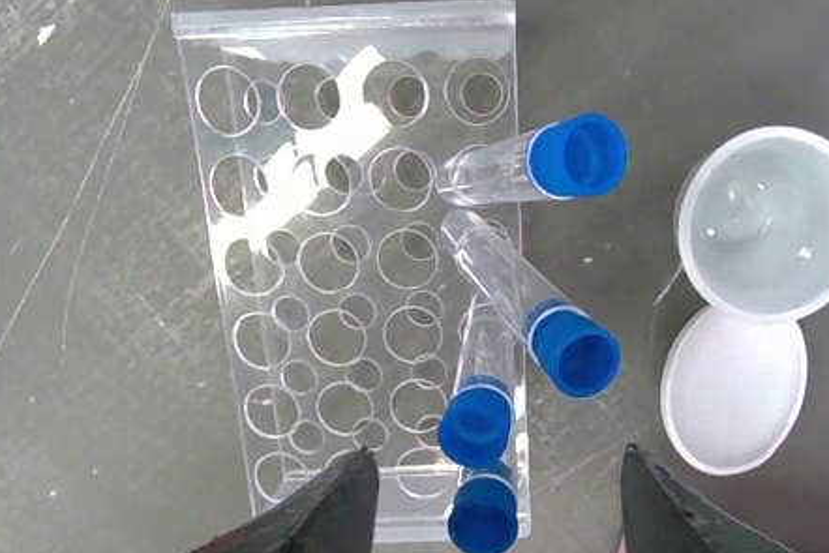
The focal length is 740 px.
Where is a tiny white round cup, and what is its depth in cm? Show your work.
Position in the image: (828, 248)
Edge pixels: (772, 126), (772, 321)
Size in pixels = 321 − 126 = 195 px
Physical size ≈ 4.5 cm
Distance = focal length × physical size / size in pixels = 740 × 4.5 / 195 = 17.1 cm
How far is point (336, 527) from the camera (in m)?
0.113
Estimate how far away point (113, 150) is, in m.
0.199
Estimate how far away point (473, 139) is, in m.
0.178
